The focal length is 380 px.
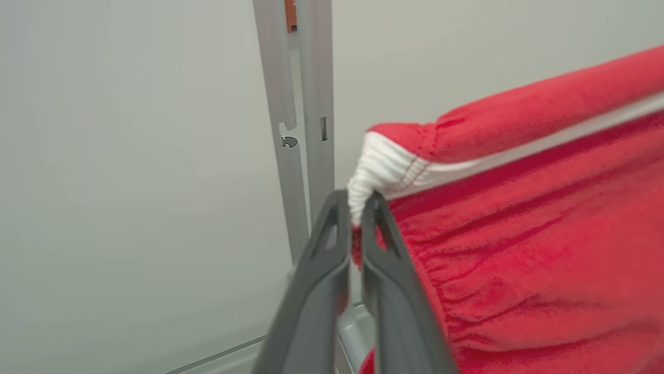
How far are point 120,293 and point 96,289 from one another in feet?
0.105

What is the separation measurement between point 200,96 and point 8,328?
431 millimetres

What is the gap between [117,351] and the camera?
23.70 inches

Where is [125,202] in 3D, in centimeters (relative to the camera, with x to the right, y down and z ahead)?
(-24.8, 1.9, 45.7)

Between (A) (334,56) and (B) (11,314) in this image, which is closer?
(A) (334,56)

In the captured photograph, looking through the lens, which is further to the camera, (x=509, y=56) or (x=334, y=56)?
(x=509, y=56)

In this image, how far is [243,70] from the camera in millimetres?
406

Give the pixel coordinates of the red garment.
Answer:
(584,240)

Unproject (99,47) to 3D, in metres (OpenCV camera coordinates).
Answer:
(-0.216, -0.130, 0.348)

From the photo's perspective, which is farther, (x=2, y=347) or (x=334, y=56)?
(x=2, y=347)

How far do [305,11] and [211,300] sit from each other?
1.487ft

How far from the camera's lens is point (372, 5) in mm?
404

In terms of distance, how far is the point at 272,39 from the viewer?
0.394 m

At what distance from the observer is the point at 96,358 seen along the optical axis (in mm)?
596

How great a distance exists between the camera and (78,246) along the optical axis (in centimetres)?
47.3

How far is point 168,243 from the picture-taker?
0.513 meters

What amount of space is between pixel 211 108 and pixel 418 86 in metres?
0.259

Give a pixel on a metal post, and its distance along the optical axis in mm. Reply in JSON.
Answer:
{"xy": [306, 56], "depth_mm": 419}

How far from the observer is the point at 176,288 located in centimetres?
56.4
